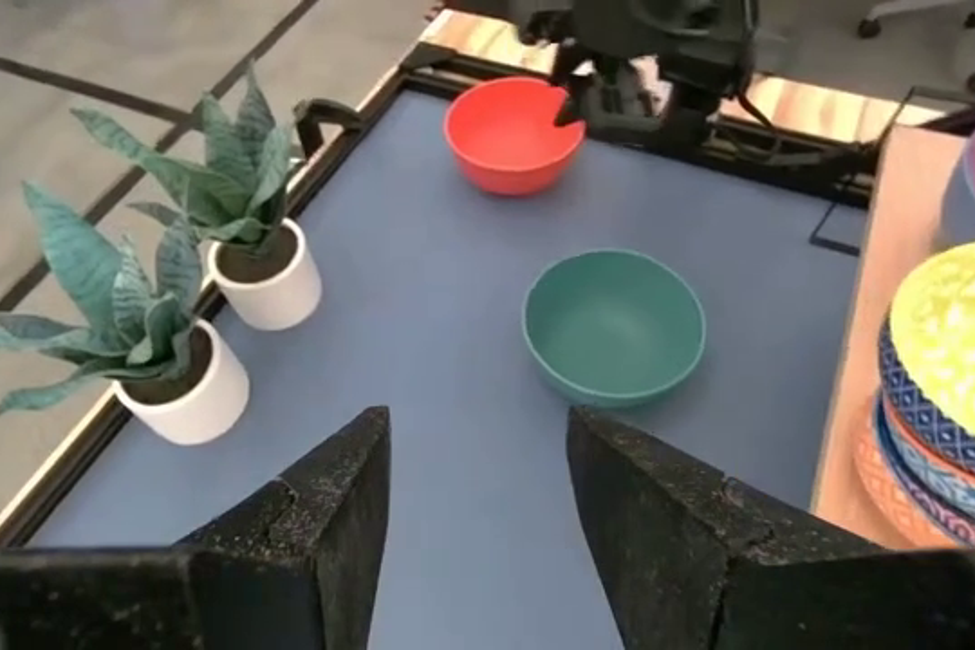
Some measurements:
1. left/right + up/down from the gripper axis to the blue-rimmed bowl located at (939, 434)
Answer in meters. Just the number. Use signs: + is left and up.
-0.20, -0.06
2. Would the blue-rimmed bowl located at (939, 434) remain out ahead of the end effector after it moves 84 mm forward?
yep
